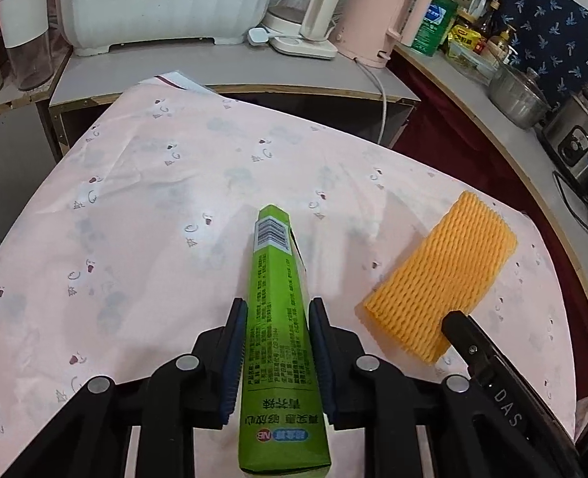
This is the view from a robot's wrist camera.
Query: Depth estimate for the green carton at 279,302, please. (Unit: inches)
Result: About 4.8 in.
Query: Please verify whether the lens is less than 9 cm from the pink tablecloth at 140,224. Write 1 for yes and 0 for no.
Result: 0
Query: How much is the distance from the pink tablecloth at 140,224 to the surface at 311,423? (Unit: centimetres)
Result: The distance is about 19.8 cm.
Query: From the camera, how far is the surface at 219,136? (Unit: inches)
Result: 11.5 in, roughly.
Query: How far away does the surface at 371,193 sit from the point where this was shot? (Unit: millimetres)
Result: It's 302 mm away.
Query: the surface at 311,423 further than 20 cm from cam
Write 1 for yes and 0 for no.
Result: 0
